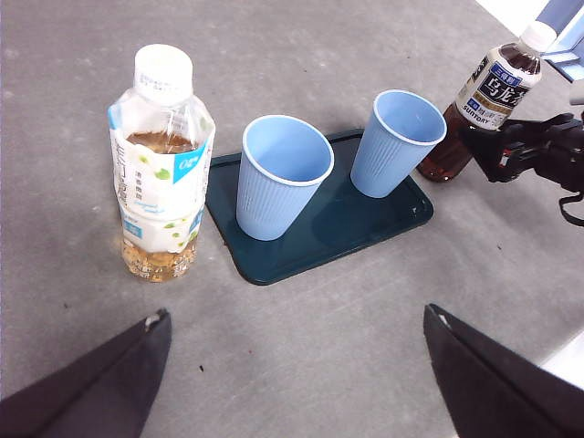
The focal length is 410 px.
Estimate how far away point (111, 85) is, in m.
0.496
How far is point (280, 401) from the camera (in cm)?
34.6
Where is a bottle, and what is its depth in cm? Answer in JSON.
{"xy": [161, 127], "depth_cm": 24.6}
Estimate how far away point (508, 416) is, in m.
0.081
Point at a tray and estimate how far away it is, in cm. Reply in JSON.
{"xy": [341, 221], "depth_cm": 47.4}
